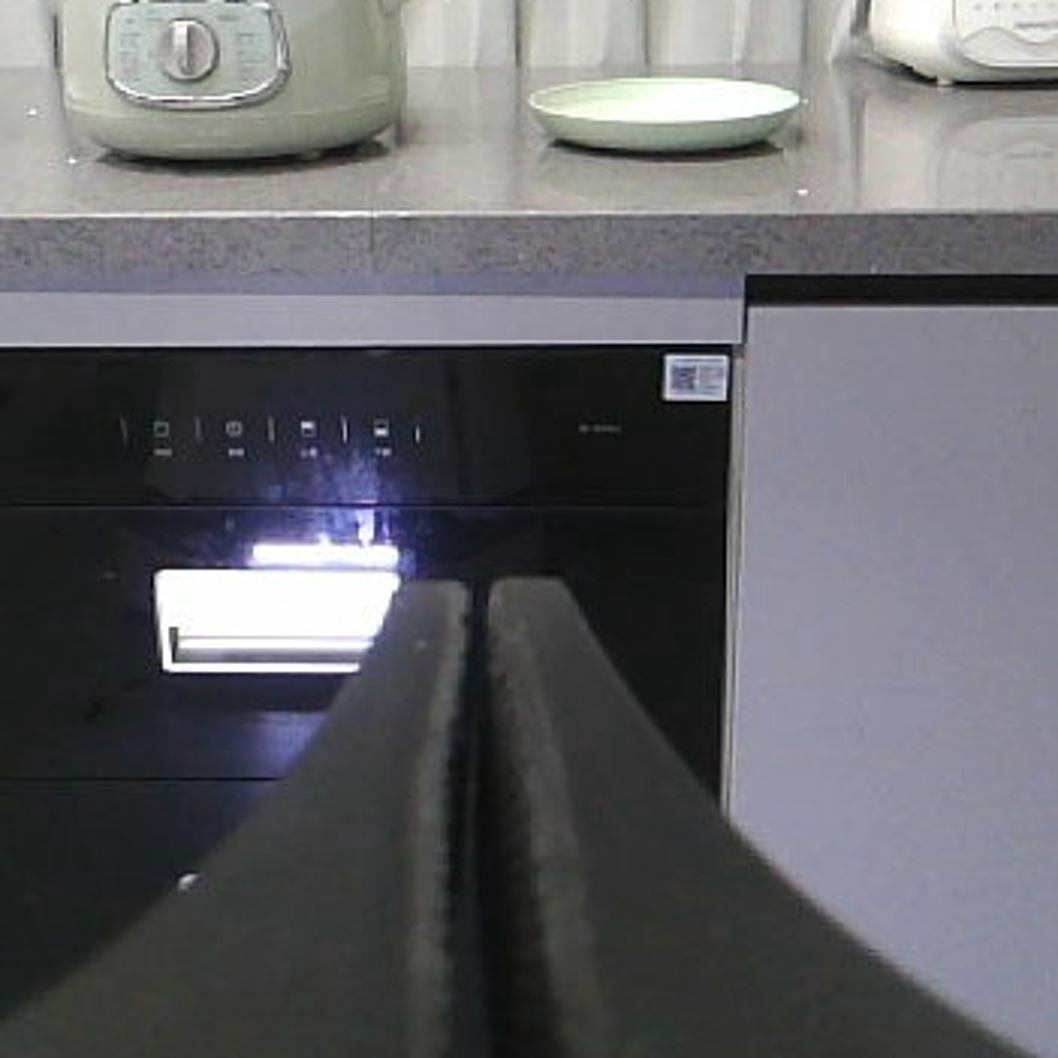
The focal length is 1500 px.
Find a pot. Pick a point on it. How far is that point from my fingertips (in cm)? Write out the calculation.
Where the fingertips would meet: at (485, 696), depth: about 12.0 cm
Pot: at (251, 61), depth: about 97.6 cm
Ahead = object depth - fingertip depth = 97.6 - 12.0 = 85.6 cm
Right of the fingertips: about -15.1 cm
Down from the fingertips: about -20.0 cm
Straight-line distance = sqrt(ahead^2 + right^2 + down^2) = sqrt(85.6^2 + (-15.1)^2 + (-20.0)^2) = 89.2 cm
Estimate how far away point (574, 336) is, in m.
0.93
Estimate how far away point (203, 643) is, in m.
1.01
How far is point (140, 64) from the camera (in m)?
0.98
